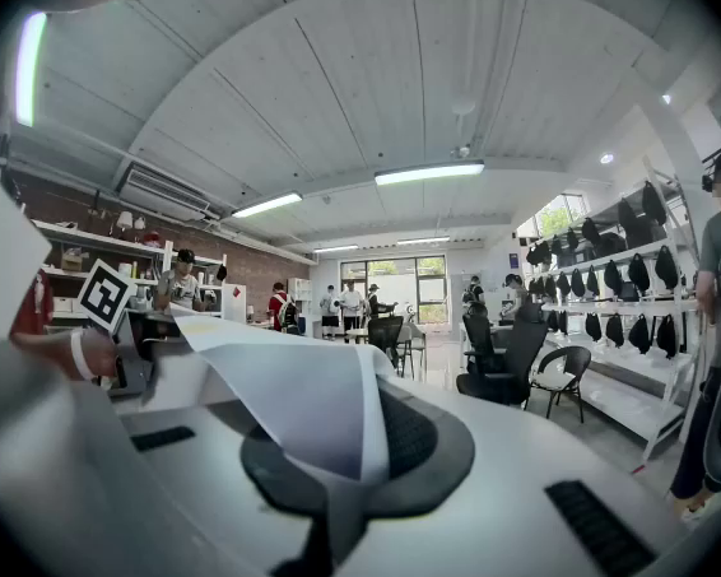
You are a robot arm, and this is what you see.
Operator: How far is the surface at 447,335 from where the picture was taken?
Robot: Somewhere near 4.82 m.
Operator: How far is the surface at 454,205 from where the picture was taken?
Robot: Somewhere near 3.10 m.
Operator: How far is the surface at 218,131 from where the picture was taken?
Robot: Somewhere near 1.35 m.
